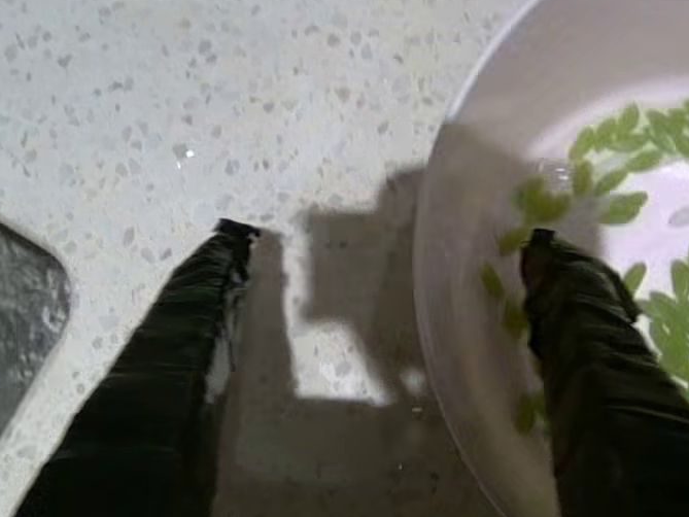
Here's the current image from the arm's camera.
Distance from camera: which is greater, the spot at pixel (639,33) or the spot at pixel (401,80)? the spot at pixel (401,80)
Distance from camera: which is greater, the spot at pixel (134,512) or the spot at pixel (381,187)? the spot at pixel (381,187)
Distance from camera: which is greater, the spot at pixel (457,31) or the spot at pixel (606,282)? the spot at pixel (457,31)
